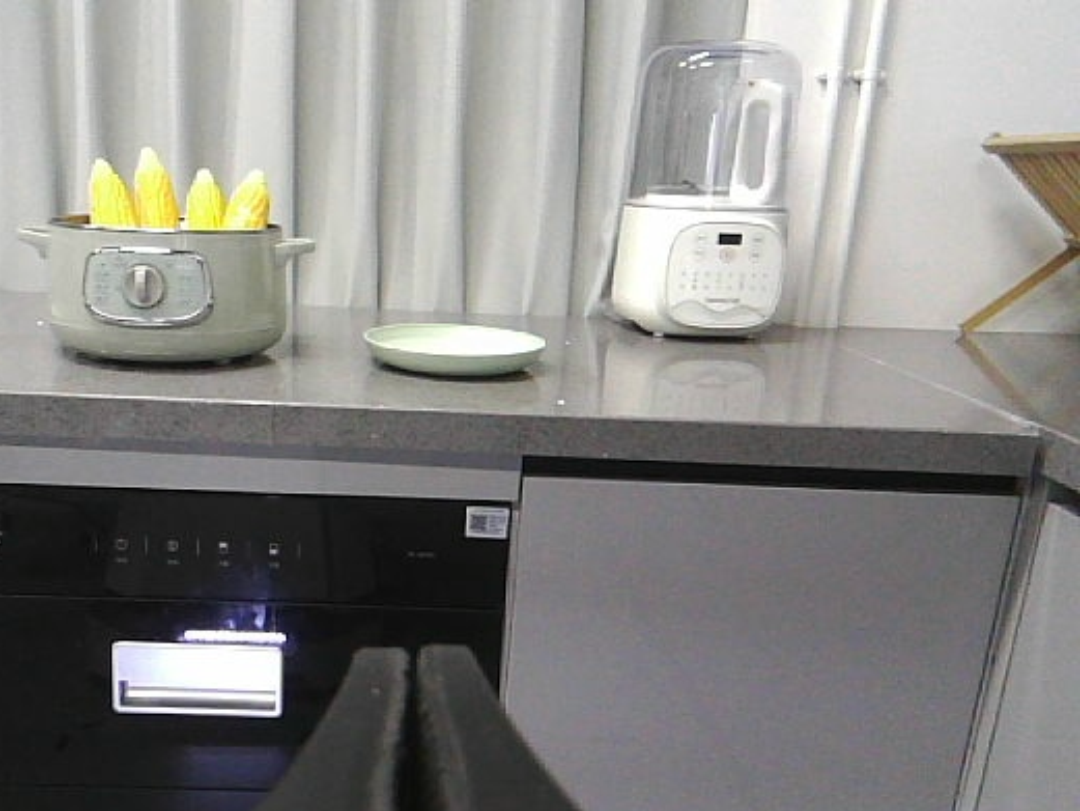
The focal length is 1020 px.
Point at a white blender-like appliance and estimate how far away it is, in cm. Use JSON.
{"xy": [705, 191], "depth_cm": 135.7}
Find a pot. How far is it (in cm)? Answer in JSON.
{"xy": [162, 291], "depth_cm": 97.6}
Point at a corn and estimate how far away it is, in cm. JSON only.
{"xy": [200, 204], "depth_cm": 114.2}
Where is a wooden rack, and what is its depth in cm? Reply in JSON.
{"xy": [1039, 175], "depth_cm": 138.1}
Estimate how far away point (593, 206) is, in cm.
149.9
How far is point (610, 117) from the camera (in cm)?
146.2
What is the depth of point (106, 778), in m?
1.04
